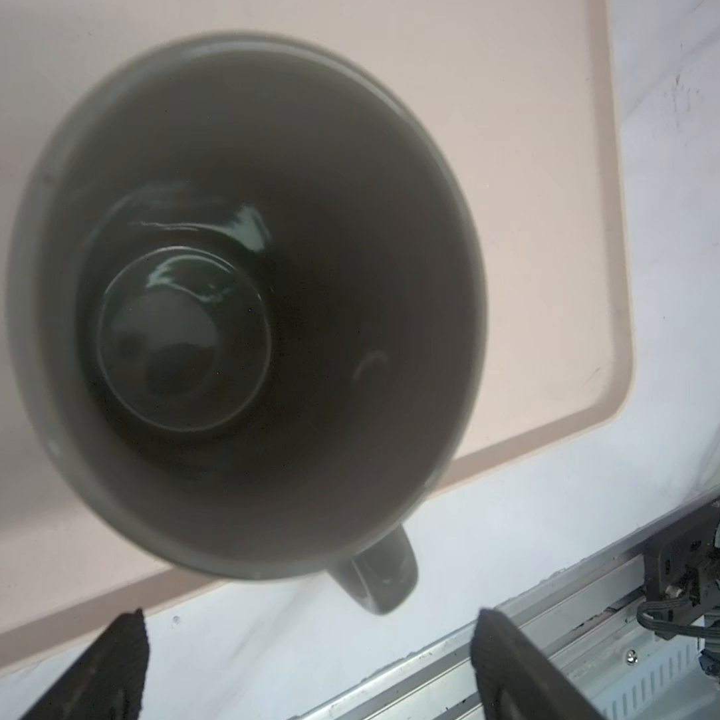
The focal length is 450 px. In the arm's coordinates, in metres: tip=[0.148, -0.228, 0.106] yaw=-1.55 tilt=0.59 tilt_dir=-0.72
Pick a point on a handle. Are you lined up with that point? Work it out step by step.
Handle: at (378, 574)
Where the gripper would land: (206, 509)
Gap right in the picture ≈ 0.018 m
Gap up in the picture ≈ 0.011 m (as if seen from straight overhead; perspective puts the point's pixel below the landing spot)
Picture right, in the arm's axes = (cos(yaw), sin(yaw)) = (cos(-1.55), sin(-1.55)) = (0.021, -1.000)
Picture up, in the arm's axes = (-sin(yaw), cos(yaw)) = (1.000, 0.021)
Move = gap right · picture right + gap up · picture up = 0.018 · (0.021, -1.000) + 0.011 · (1.000, 0.021) = (0.011, -0.018) m
Target = tip + move = (0.148, -0.228) + (0.011, -0.018) = (0.159, -0.246) m
Distance to move = √(0.011² + (-0.018)²) = 0.021 m
Lined up (within 0.02 m)? 0.021 ≥ 0.02, so no
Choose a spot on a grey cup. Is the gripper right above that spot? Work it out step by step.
Grey cup: at (183, 342)
Where the gripper would land: (206, 509)
Gap right in the picture ≈ -0.011 m
Gap up in the picture ≈ 0.063 m
Picture right, in the arm's axes = (cos(yaw), sin(yaw)) = (cos(-1.55), sin(-1.55)) = (0.021, -1.000)
Picture up, in the arm's axes = (-sin(yaw), cos(yaw)) = (1.000, 0.021)
Move = gap right · picture right + gap up · picture up = -0.011 · (0.021, -1.000) + 0.063 · (1.000, 0.021) = (0.063, 0.012) m
Target = tip + move = (0.148, -0.228) + (0.063, 0.012) = (0.211, -0.216) m
Distance to move = √(0.063² + 0.012²) = 0.064 m
Lined up (within 0.02 m)? 0.064 ≥ 0.02, so no
